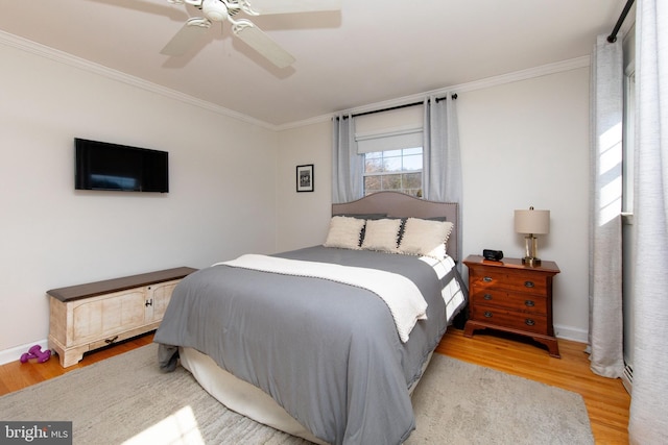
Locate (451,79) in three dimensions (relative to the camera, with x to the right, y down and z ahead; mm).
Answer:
(1260, -1535, 3074)

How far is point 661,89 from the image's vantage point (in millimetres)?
1231

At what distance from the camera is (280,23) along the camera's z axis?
82.7 inches

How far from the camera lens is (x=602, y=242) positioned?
2.14 meters

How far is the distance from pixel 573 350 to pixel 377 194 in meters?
2.43

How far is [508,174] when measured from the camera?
117 inches

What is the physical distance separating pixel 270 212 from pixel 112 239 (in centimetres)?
221

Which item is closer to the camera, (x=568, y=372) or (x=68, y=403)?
(x=68, y=403)

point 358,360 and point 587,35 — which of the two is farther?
point 587,35

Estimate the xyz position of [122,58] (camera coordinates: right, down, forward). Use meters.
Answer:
(-1.92, -1.49, 2.61)

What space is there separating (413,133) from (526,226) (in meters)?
1.66

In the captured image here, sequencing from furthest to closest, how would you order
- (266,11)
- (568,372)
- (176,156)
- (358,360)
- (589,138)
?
(176,156) > (589,138) > (568,372) > (266,11) > (358,360)

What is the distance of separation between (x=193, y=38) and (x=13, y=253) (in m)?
2.26

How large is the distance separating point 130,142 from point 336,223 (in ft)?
7.68

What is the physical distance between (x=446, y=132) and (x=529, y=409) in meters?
2.61

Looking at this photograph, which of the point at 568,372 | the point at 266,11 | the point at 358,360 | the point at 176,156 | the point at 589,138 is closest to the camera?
the point at 358,360

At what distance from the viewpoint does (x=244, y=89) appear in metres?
3.26

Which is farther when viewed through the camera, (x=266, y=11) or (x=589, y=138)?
(x=589, y=138)

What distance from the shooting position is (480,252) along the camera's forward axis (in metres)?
3.11

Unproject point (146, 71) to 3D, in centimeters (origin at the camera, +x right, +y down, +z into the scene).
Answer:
(-186, -150, 284)

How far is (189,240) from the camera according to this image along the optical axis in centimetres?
353

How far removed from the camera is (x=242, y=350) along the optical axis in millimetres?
1562

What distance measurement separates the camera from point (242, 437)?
1.53 meters
